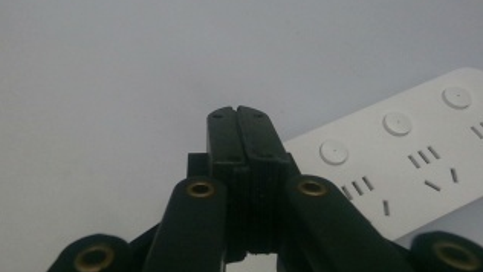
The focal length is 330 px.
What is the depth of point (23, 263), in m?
0.190
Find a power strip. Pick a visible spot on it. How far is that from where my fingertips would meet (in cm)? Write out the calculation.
Where the fingertips would meet: pixel (224, 132), depth ≈ 11.2 cm
Power strip: pixel (421, 153), depth ≈ 17.7 cm
Ahead = object depth − fingertip depth = 17.7 − 11.2 = 6.5 cm
Right of the fingertips ≈ 11.1 cm
Down from the fingertips ≈ 1.5 cm
Distance = √(ahead² + right² + down²) = √(6.5² + 11.1² + 1.5²) = 13.0 cm
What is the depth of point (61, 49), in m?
0.274
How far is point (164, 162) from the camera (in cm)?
21.7
